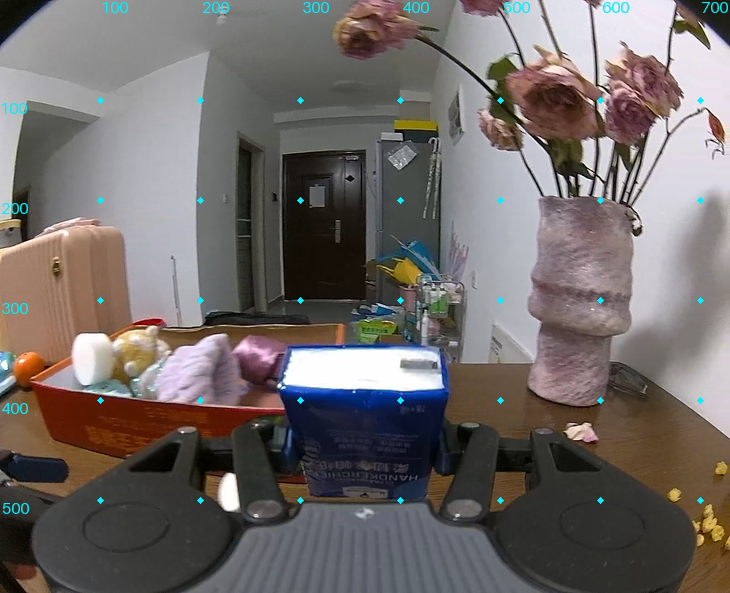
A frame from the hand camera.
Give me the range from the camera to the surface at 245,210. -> 3.6 m
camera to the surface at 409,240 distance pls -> 2.8 m
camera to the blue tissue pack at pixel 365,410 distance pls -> 0.1 m
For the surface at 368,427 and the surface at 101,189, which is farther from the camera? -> the surface at 101,189
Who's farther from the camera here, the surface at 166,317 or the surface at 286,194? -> the surface at 286,194
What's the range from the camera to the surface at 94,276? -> 0.4 m
